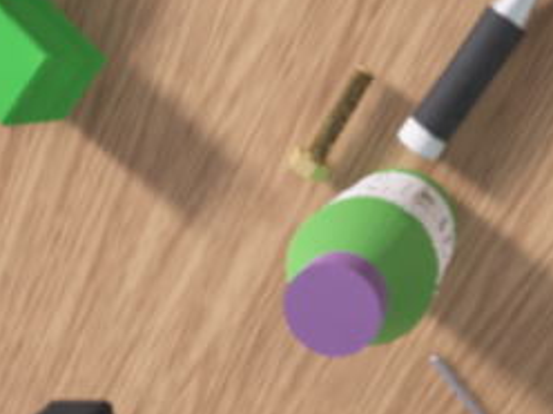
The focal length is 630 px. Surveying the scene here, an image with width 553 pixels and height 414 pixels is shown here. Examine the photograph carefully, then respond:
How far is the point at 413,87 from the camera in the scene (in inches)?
10.60

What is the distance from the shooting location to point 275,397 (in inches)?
12.92

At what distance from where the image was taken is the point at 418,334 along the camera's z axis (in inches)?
11.47

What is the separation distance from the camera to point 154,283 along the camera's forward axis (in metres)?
0.340

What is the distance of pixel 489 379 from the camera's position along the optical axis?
0.282 m

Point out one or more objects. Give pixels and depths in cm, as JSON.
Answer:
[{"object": "bolt", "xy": [331, 127], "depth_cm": 27.4}, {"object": "cube", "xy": [18, 56], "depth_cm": 29.0}, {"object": "bottle", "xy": [369, 263], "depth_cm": 18.8}, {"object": "marker", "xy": [478, 61], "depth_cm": 23.9}]
